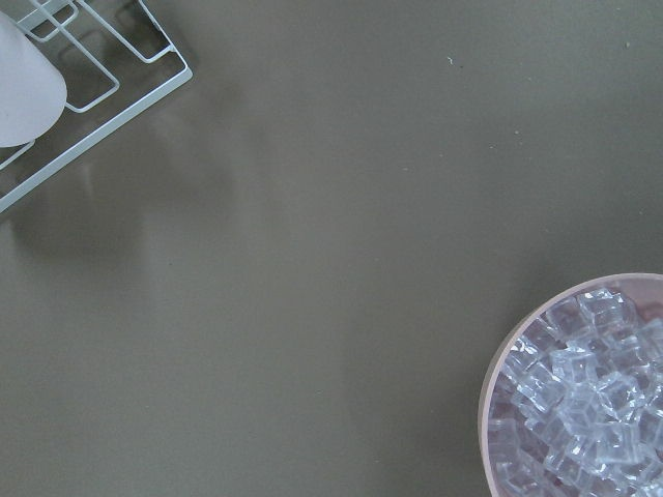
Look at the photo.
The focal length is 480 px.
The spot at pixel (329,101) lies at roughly 41.6 centimeters from the camera.
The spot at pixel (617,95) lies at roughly 40.9 centimeters from the camera.
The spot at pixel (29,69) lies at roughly 30.6 centimeters from the camera.
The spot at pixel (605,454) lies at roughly 31.4 centimeters from the camera.
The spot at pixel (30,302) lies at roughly 40.1 centimeters from the camera.
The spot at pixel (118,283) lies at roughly 40.1 centimeters from the camera.
